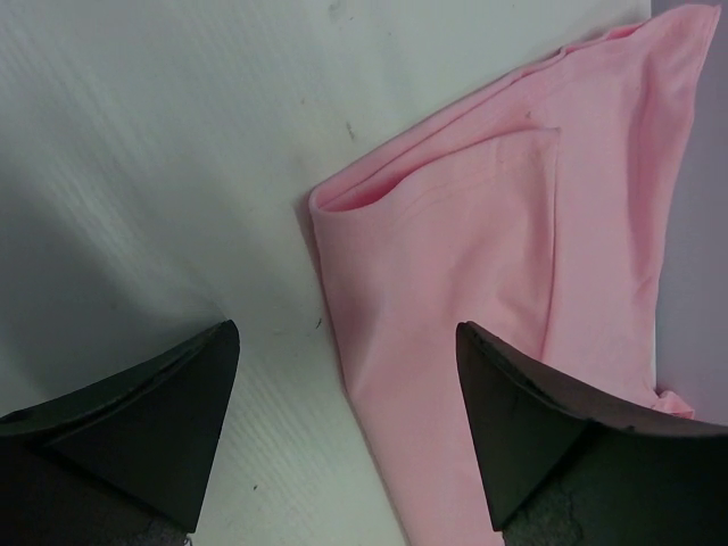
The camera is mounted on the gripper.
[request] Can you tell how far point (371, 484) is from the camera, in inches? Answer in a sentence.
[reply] Measured from the camera, point (371, 484) is 9 inches away.
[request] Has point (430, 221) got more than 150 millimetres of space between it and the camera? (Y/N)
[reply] Y
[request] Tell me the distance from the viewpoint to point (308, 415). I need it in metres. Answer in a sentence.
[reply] Point (308, 415) is at a depth of 0.18 metres.
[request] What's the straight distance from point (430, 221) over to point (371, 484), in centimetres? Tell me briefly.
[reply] Straight-line distance, point (430, 221) to point (371, 484): 13 centimetres.
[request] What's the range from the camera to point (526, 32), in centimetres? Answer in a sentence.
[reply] The camera sees point (526, 32) at a depth of 21 centimetres.
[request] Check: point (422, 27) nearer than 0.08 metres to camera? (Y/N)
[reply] N
